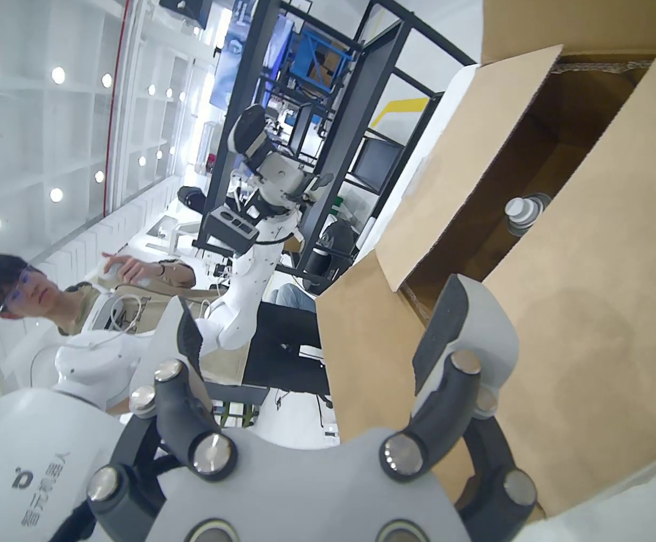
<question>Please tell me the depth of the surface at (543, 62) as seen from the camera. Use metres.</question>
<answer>0.190</answer>
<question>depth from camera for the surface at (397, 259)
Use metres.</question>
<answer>0.306</answer>
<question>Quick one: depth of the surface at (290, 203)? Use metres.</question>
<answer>0.381</answer>
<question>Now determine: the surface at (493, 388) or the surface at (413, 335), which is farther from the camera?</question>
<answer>surface at (413, 335)</answer>
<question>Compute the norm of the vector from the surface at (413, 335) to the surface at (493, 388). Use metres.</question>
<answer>0.183</answer>
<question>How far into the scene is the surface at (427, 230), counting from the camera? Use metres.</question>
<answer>0.274</answer>
